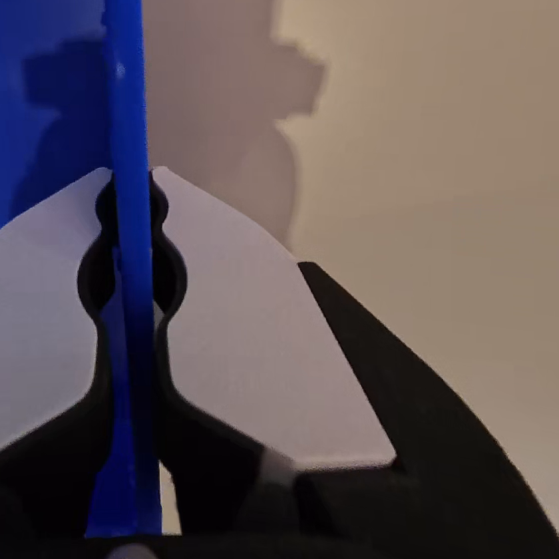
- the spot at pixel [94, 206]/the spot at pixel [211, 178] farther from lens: spot at pixel [211, 178]
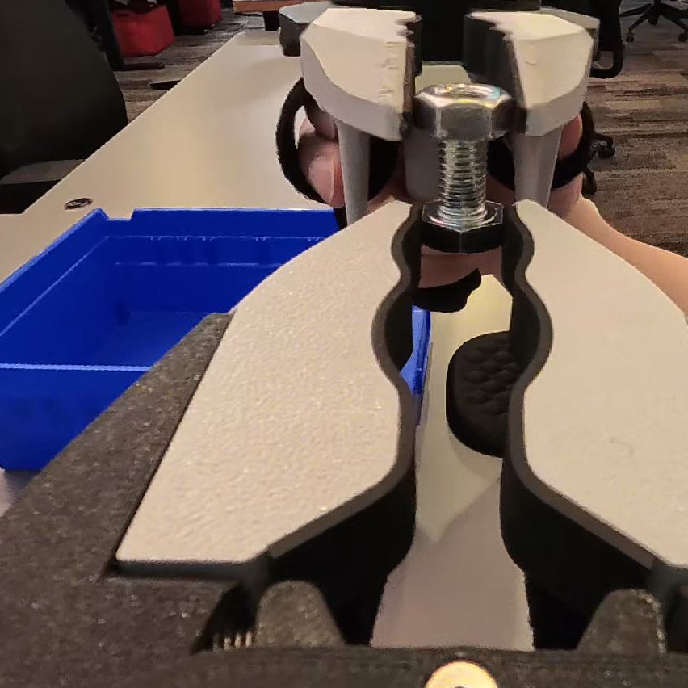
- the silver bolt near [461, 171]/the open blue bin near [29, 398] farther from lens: open blue bin
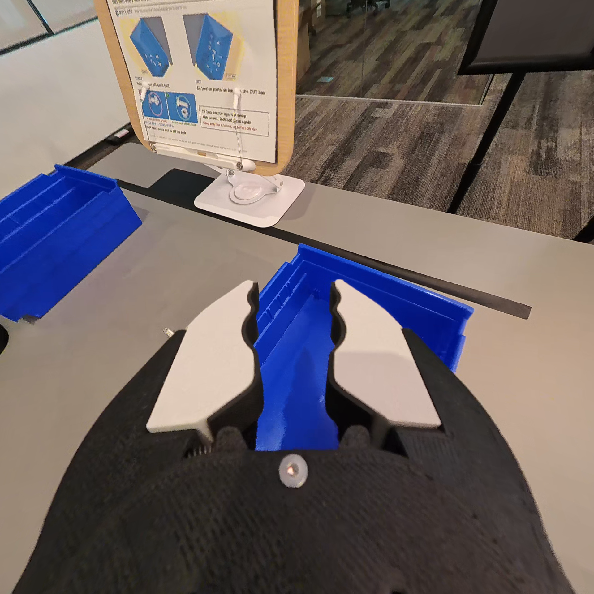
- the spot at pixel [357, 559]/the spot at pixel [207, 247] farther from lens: spot at pixel [207, 247]
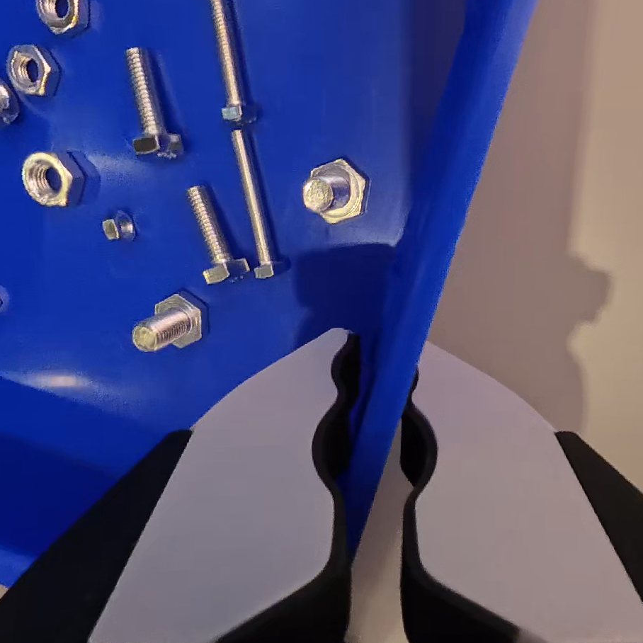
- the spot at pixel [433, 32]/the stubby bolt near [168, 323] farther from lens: stubby bolt near [168, 323]
